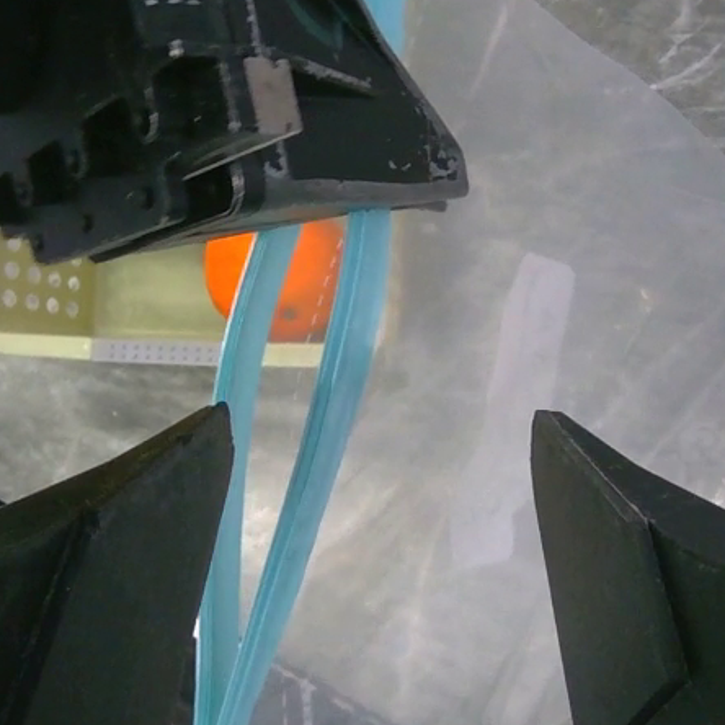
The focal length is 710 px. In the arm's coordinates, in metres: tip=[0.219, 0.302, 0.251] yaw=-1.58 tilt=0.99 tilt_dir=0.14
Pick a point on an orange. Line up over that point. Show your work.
Orange: at (311, 280)
Spot straight below the gripper: (499, 418)
Gap right in the picture ≈ -0.084 m
Gap up in the picture ≈ 0.066 m
Picture right, in the arm's axes = (cos(yaw), sin(yaw)) = (cos(-1.58), sin(-1.58)) = (-0.009, -1.000)
Picture up, in the arm's axes = (-sin(yaw), cos(yaw)) = (1.000, -0.009)
Move = gap right × picture right + gap up × picture up = -0.084 × (-0.009, -1.000) + 0.066 × (1.000, -0.009) = (0.067, 0.083) m
Target = tip + move = (0.219, 0.302) + (0.067, 0.083) = (0.286, 0.385) m
Length of the move = √(0.067² + 0.083²) = 0.107 m
Lined up before the move (within 0.02 m)? 0.107 ≥ 0.02, so no
